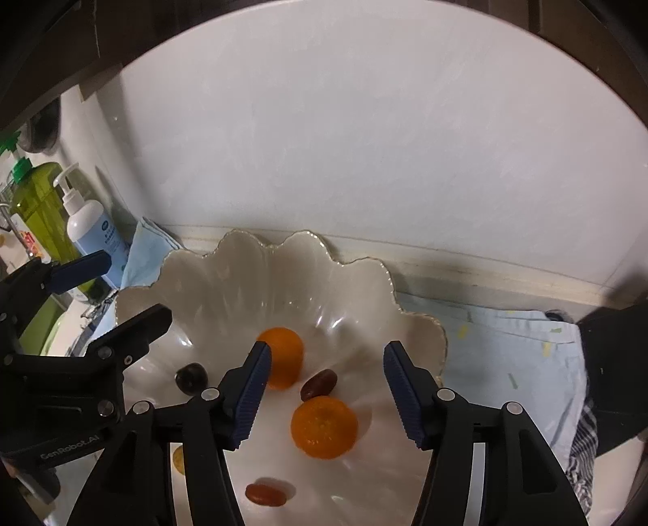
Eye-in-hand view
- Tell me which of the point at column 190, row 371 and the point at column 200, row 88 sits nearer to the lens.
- The point at column 200, row 88.
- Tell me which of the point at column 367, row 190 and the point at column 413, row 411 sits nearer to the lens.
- The point at column 413, row 411.
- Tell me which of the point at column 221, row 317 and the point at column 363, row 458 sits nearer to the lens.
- The point at column 363, row 458.
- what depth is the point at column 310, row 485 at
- 13.1 cm.
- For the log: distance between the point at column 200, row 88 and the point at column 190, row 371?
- 21.1 cm.
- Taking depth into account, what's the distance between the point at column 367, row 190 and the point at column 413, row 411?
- 14.2 cm.
